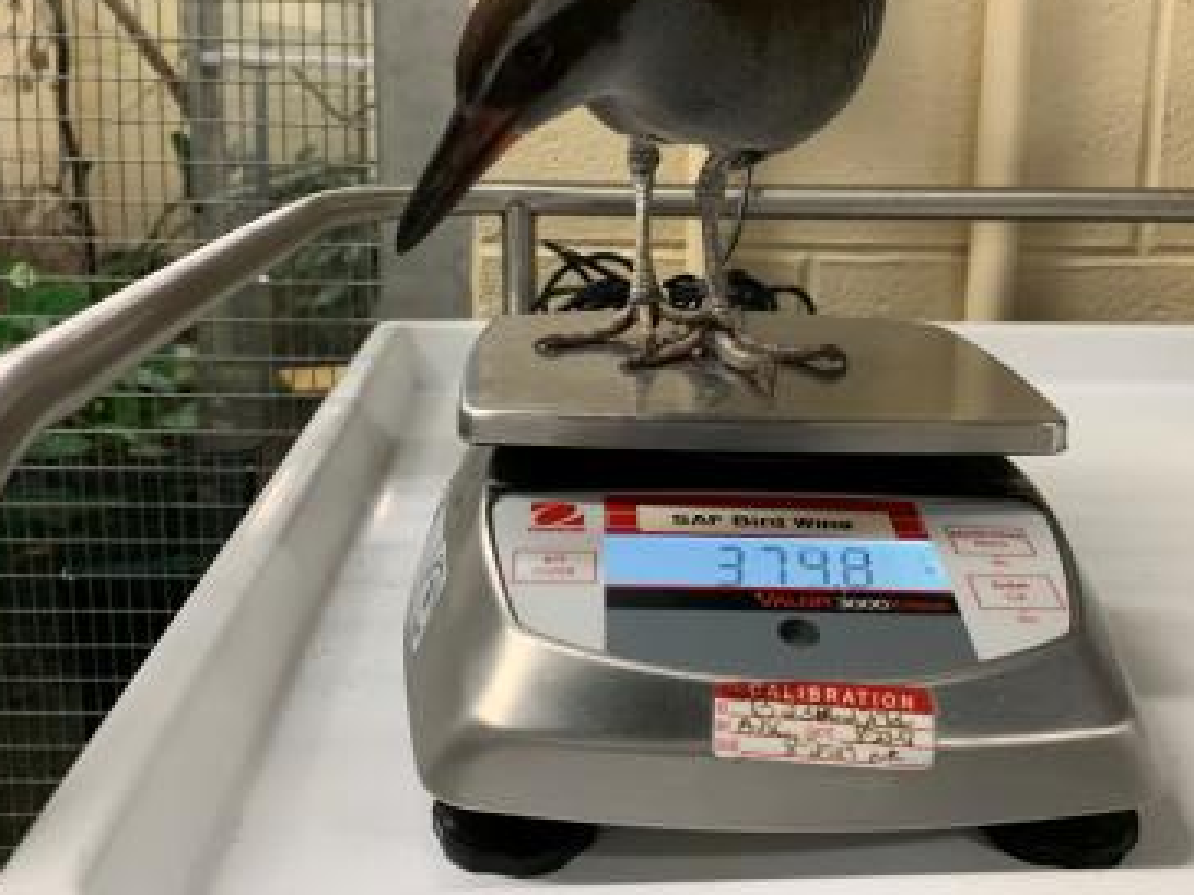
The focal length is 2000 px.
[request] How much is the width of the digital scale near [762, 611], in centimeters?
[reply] Approx. 22 centimetres
